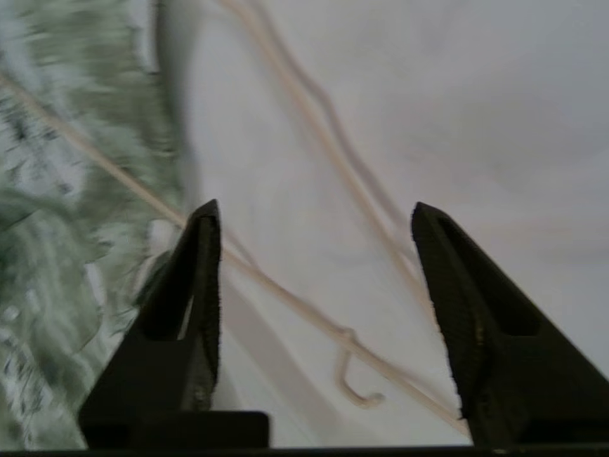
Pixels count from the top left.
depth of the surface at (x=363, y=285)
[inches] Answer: 6.9 in
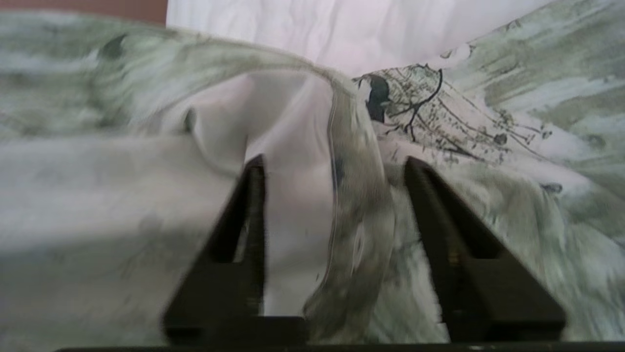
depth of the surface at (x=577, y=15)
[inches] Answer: 6.2 in
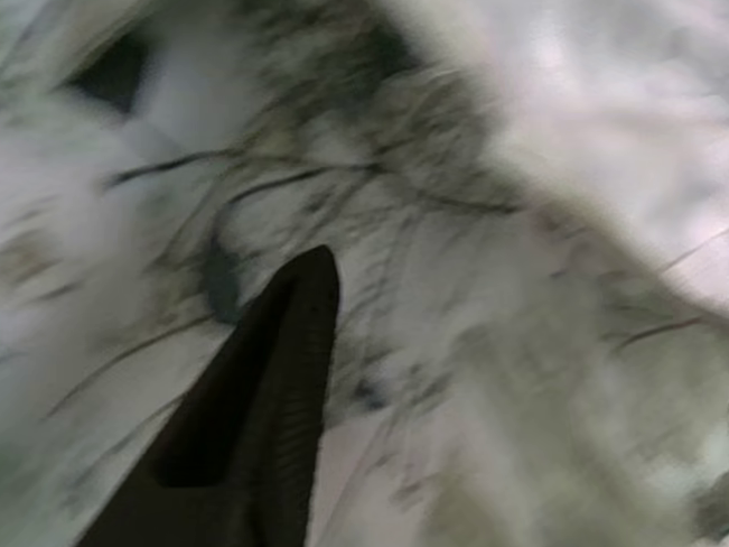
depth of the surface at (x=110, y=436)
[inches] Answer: 6.1 in
